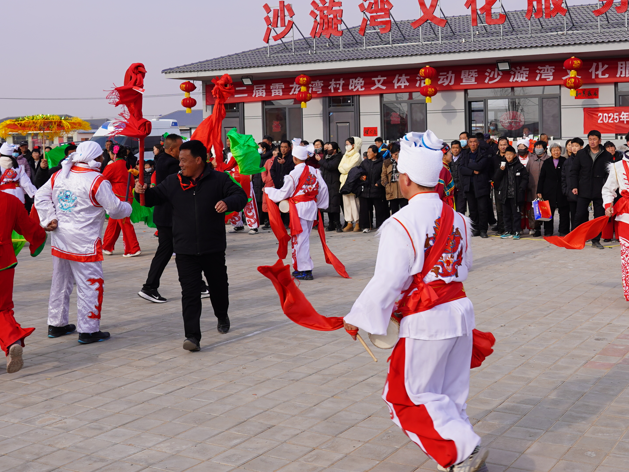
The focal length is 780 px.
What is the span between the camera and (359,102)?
2085 cm

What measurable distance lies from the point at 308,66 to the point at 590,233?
14277mm

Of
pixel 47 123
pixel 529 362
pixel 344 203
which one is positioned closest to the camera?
pixel 529 362

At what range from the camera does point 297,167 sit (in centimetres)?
1005

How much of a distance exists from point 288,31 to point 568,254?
14234 millimetres

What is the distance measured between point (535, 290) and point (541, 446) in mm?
4691

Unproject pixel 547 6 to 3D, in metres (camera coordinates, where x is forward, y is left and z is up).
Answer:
(18.55, -5.75, 5.68)

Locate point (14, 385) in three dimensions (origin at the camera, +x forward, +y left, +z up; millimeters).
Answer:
(5953, 2095, -1042)

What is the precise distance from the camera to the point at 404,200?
49.3 feet

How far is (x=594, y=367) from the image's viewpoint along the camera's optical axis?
5.54 metres

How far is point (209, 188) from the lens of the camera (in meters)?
6.72

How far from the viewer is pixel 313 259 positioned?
1220 cm

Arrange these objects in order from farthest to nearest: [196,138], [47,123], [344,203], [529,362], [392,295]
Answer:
[47,123], [344,203], [196,138], [529,362], [392,295]

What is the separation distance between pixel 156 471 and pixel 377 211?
40.1 ft

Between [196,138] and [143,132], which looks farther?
[196,138]

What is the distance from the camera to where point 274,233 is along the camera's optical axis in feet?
37.4

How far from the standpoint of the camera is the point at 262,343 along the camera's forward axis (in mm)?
6831

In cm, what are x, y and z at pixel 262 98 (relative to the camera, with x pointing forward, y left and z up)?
(2233, 143, 391)

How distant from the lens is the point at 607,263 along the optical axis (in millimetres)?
10393

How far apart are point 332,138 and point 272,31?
4373mm

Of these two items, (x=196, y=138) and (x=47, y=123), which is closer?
(x=196, y=138)

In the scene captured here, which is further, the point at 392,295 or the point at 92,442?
the point at 92,442

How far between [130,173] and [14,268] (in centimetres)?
661
